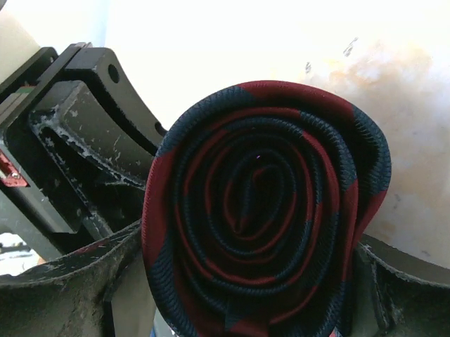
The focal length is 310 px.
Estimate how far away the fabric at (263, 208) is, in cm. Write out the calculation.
Real size: about 7.5 cm
Edge pixels: (143, 208), (377, 208)
Size in pixels = 377 - 143 = 234 px
Distance = focal length * real size / size in pixels = 310 * 7.5 / 234 = 9.9 cm
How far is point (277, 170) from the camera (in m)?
0.10
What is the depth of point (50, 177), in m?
0.10
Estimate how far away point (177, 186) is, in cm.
9.9
